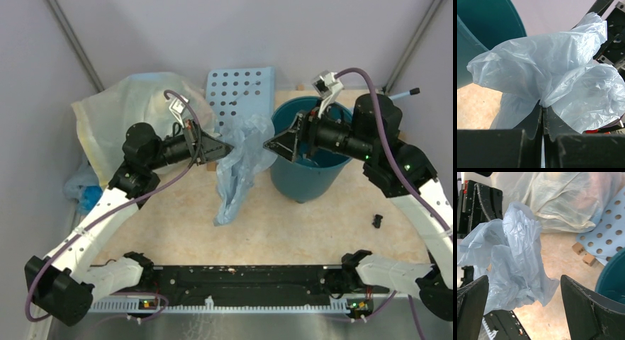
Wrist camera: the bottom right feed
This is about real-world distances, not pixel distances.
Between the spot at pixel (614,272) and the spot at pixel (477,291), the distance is 9.7 inches.
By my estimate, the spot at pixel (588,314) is 3.4 inches from the camera.
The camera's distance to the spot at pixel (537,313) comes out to 21.1 inches.
